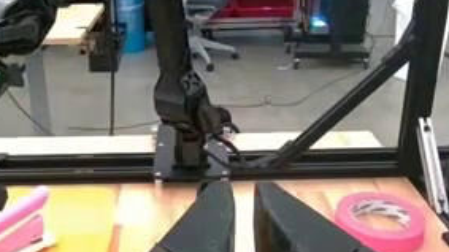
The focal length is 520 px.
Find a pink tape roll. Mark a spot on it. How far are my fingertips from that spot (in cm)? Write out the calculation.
Where the fingertips would meet: pixel (247, 208), depth ≈ 11.0 cm
Pink tape roll: pixel (391, 241), depth ≈ 66.4 cm
Ahead = object depth - fingertip depth = 66.4 - 11.0 = 55.4 cm
Right of the fingertips ≈ 23.8 cm
Down from the fingertips ≈ 14.0 cm
Straight-line distance = √(ahead² + right² + down²) = √(55.4² + 23.8² + 14.0²) = 61.9 cm
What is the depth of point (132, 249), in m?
0.68
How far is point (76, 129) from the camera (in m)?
2.92
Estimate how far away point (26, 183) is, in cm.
83.9
